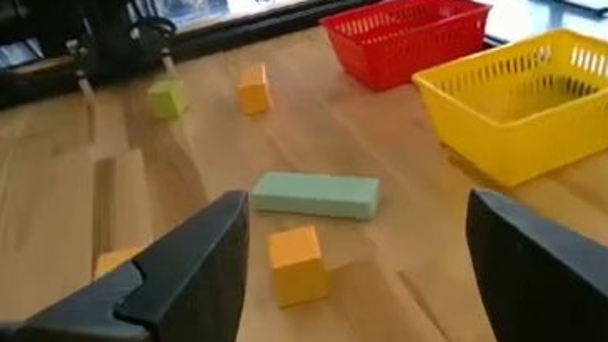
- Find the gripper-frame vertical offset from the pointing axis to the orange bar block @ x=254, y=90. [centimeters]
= down: 10.4
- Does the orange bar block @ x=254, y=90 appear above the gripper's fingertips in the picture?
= yes
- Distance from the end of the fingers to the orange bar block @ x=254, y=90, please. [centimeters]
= 43.2
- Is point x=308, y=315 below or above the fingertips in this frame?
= below
